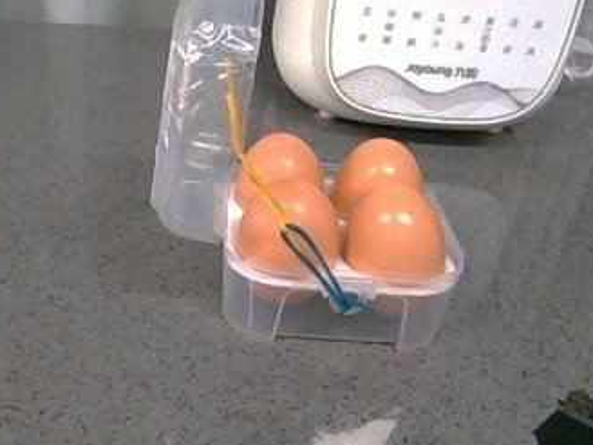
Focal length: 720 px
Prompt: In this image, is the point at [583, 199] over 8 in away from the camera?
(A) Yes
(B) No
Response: A

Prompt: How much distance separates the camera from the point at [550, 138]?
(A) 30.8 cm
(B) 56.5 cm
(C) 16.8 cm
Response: B

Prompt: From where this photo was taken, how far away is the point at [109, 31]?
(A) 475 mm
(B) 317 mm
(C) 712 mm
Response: C

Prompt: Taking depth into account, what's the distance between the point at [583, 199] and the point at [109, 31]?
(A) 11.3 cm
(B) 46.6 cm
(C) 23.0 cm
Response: B

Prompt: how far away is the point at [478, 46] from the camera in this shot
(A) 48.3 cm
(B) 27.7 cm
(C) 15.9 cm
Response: A

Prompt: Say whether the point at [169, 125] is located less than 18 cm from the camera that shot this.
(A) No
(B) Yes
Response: A

